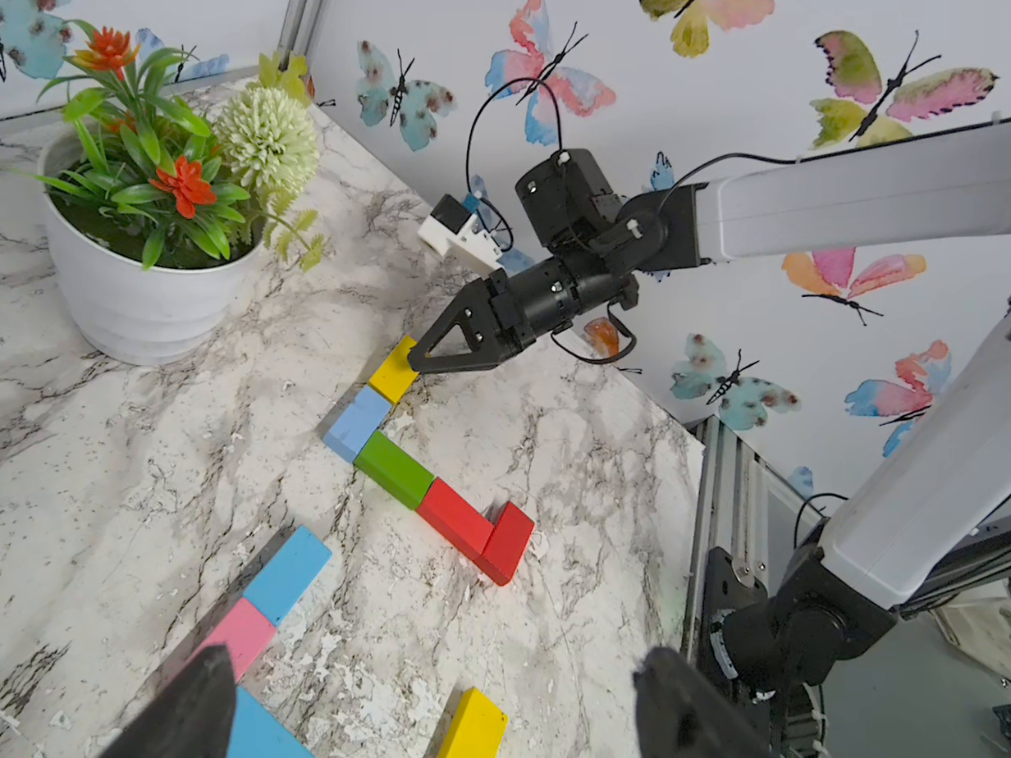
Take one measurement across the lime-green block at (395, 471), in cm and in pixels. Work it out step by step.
Real size ≈ 6.0 cm
Opposite edges: (363, 446), (425, 494)
Size in pixels = √((425 − 363)² + (494 − 446)²) = 78 px
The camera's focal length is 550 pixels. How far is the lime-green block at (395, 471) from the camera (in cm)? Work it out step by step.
Distance = focal length × real size ÷ size in pixels = 550 × 6.0 ÷ 78 = 42.3 cm
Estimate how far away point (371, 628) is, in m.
0.372
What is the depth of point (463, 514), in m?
0.441
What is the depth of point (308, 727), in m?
0.324
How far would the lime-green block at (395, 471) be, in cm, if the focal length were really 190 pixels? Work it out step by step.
Distance = focal length × real size ÷ size in pixels = 190 × 6.0 ÷ 78 = 14.6 cm
